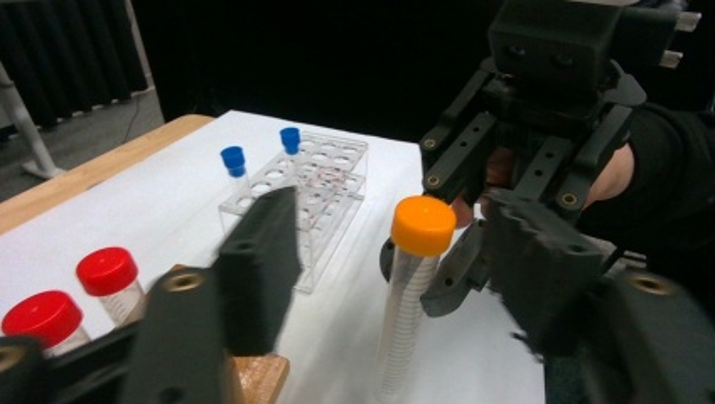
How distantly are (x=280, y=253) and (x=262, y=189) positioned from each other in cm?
25.0

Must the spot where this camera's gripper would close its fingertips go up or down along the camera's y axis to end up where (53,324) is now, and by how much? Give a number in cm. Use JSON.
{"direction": "down", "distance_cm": 3.6}

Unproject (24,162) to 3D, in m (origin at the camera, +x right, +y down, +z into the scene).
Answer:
(-1.526, -0.185, 1.666)

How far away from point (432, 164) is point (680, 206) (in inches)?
6.94

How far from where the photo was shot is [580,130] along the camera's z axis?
0.152 m

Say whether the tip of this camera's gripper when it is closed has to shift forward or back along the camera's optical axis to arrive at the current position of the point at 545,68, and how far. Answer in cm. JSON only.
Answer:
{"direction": "forward", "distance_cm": 3.4}

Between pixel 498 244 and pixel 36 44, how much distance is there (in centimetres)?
249.4

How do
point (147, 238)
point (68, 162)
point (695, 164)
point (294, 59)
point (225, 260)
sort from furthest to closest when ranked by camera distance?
point (68, 162), point (294, 59), point (147, 238), point (695, 164), point (225, 260)

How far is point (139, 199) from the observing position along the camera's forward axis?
0.417 metres

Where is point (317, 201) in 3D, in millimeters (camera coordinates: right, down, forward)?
(-33, -1, 307)

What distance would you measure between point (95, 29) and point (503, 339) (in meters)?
2.595

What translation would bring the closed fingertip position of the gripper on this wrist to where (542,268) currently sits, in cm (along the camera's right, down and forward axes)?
(2.7, 0.6, -4.1)

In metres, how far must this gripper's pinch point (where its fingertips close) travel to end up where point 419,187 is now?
0.353

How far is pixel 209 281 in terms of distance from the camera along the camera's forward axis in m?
0.068

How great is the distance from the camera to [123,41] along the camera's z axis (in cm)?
220.2

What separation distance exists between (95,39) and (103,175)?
2140 millimetres

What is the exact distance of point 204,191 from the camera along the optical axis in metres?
0.437

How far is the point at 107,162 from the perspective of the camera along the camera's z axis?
522 millimetres

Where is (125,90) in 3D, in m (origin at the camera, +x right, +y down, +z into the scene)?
(-1.460, -0.711, 2.289)

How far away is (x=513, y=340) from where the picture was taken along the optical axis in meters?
0.283

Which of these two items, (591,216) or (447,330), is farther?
(447,330)

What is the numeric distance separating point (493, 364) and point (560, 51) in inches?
8.70

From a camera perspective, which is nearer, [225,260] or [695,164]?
[225,260]

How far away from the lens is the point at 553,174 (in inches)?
5.82

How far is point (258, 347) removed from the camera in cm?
7.8

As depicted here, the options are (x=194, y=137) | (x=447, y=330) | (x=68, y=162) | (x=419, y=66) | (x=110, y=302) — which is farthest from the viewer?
(x=68, y=162)

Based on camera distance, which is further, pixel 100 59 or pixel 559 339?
pixel 100 59
